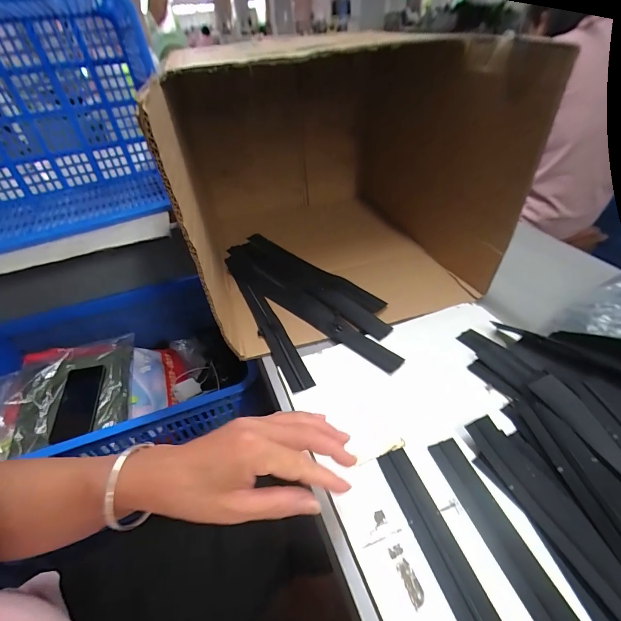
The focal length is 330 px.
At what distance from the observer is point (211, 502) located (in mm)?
234

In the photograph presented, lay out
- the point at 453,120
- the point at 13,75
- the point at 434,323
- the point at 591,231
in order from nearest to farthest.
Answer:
the point at 434,323, the point at 453,120, the point at 13,75, the point at 591,231

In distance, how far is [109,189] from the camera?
0.917m

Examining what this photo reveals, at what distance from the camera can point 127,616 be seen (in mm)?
373

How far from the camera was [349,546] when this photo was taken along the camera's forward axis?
285 mm

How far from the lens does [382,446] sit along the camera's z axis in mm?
346

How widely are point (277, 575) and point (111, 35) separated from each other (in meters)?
1.184

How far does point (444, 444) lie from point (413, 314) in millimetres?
200

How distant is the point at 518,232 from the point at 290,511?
62.2cm

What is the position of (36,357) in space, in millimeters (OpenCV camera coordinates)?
(-658, 112, 797)

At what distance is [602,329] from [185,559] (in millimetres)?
544

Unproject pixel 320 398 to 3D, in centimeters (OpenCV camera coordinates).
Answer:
(1.2, 10.6, 40.1)

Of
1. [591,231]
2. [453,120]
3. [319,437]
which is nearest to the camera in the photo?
[319,437]

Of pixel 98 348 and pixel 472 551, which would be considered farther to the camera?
pixel 98 348

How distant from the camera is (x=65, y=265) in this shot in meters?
0.728

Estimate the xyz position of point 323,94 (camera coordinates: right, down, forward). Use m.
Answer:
(0.021, -0.341, 0.524)

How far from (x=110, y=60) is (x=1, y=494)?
992 mm

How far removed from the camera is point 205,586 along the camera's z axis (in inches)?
15.90

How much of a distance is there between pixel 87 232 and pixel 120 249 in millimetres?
109

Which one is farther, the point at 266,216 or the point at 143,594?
the point at 266,216

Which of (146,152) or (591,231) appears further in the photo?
(591,231)

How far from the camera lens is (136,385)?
78.9 centimetres

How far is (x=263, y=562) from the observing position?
42.2 centimetres
